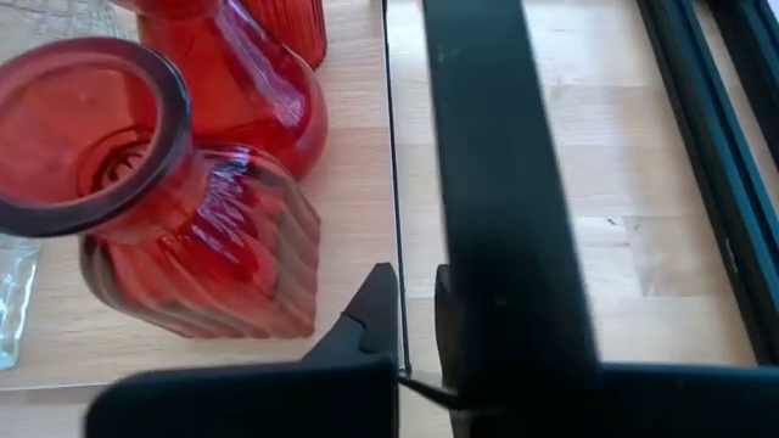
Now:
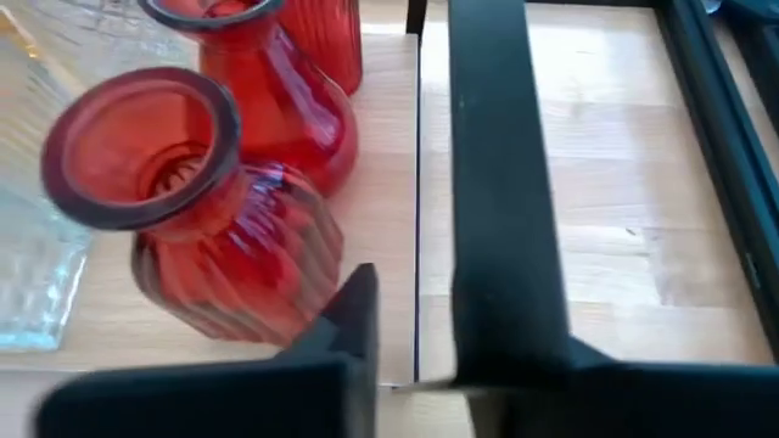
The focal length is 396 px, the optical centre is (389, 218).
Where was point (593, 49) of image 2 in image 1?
[570, 27]
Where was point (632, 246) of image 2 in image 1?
[613, 236]
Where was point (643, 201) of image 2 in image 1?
[624, 188]
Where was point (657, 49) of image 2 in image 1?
[636, 25]
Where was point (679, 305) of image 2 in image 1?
[660, 296]
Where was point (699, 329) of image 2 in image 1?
[680, 318]
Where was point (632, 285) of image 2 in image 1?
[614, 277]
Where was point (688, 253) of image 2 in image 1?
[669, 241]
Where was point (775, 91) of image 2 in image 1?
[753, 68]
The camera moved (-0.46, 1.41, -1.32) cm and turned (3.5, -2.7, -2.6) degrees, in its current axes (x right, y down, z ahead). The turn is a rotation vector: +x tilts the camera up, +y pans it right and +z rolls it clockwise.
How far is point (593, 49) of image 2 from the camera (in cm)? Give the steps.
Match in image 1: (570, 27)
Lens distortion: small
Without the rotation = (570, 27) rotated by (-3.5, 2.7, 2.6) degrees = (596, 61)
Shift in y = 61 - 49 = 12 px
Pixels from centre = 61 - 218 = -157 px
Depth = (focal length · move down - pixels from centre · move ahead) / shift = (396 · 1.41 - (-157) · (-1.32)) / 12 = (558.36 - 207.24) / 12 = 351.12 / 12 = 29.3 cm
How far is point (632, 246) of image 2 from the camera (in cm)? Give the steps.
Match in image 1: (613, 236)
Lens distortion: small
Without the rotation = (613, 236) rotated by (-3.5, 2.7, 2.6) degrees = (638, 272)
Shift in y = 272 - 246 = 26 px
Pixels from centre = 272 - 218 = 54 px
Depth = (focal length · move down - pixels from centre · move ahead) / shift = (396 · 1.41 - 54 · (-1.32)) / 26 = (558.36 - (-71.28)) / 26 = 629.64 / 26 = 24.2 cm
